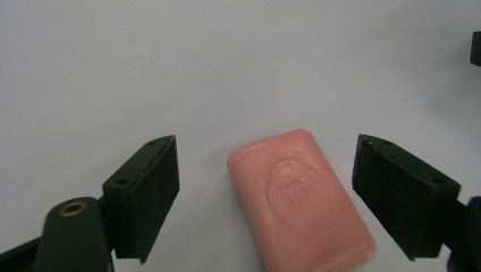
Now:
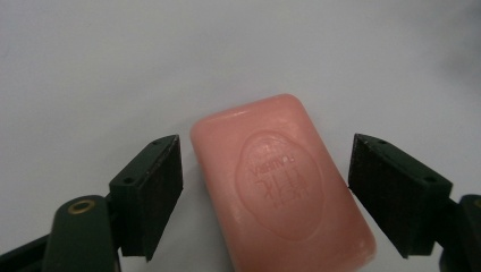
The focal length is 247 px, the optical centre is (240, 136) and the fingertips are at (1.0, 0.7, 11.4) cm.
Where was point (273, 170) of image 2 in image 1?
[294, 187]
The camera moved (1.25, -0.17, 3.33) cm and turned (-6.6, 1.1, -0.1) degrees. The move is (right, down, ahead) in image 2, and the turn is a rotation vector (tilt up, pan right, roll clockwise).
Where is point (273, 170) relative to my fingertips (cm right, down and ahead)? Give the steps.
In image 1: (294, 187)
Lens distortion: small
Without the rotation = (294, 187) rotated by (6.6, -1.1, 0.1) degrees = (288, 158)
Disparity in x = 288 - 273 = 15 px
Pixels from centre = 288 - 240 = 48 px
Depth = (focal length * move right - pixels from centre * move ahead) / disparity = (247 * 1.25 - 48 * 3.33) / 15 = (308.75 - 159.84) / 15 = 148.91 / 15 = 9.9 cm
Right of the camera = (x - centre x) * depth / focal length = (273 - 240) * 9.9 / 247 = 1.3 cm
Down from the camera = (y - centre y) * depth / focal length = (170 - 136) * 9.9 / 247 = 1.4 cm
From the fingertips = (right, down, depth) - fingertips = (1.3, 1.4, 9.9) - (1.0, 0.7, 11.4) = (0.3, 0.7, -1.5) cm
Is that point where the fingertips would close? yes
